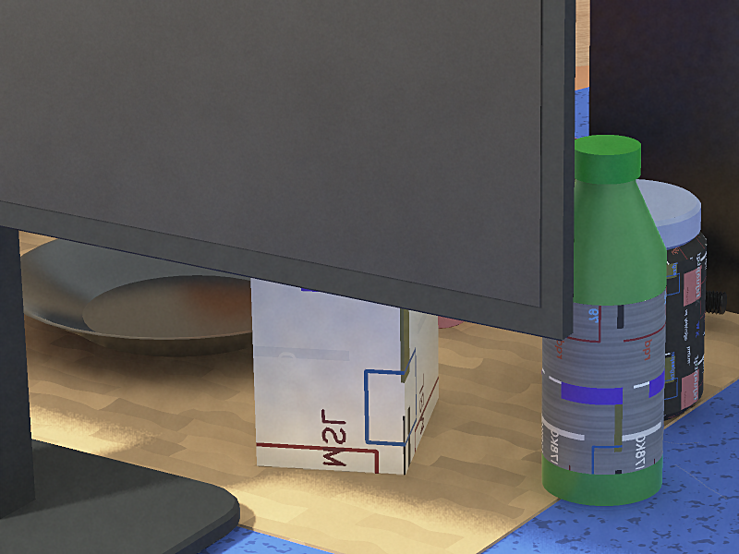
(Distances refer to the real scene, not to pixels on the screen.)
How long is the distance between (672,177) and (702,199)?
2.0 cm

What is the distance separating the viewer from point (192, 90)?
1.056 meters

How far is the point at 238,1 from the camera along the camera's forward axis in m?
1.032

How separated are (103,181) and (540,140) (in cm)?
20.0

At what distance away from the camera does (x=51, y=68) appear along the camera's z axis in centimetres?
109.1

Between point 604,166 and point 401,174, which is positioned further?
point 604,166

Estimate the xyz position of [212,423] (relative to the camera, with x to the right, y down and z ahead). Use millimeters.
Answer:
(-74, 69, 1319)

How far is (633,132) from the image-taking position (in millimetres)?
1457

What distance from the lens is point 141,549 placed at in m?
1.165

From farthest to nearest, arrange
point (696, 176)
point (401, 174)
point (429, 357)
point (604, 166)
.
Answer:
point (696, 176)
point (429, 357)
point (604, 166)
point (401, 174)

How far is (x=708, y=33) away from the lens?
1.410m

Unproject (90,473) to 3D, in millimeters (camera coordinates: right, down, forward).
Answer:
(-124, 87, 1241)

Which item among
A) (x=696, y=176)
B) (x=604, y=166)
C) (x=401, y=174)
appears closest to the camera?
(x=401, y=174)

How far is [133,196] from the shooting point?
3.567 ft

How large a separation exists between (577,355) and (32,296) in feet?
1.167

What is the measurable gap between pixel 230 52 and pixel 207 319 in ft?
1.356

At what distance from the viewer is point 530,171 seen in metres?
0.984

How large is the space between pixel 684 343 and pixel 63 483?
29.6cm

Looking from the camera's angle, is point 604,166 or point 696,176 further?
point 696,176

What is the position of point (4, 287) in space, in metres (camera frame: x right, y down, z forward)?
(-0.153, 0.004, 1.172)

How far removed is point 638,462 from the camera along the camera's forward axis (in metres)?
1.220

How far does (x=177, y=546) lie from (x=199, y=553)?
21 millimetres
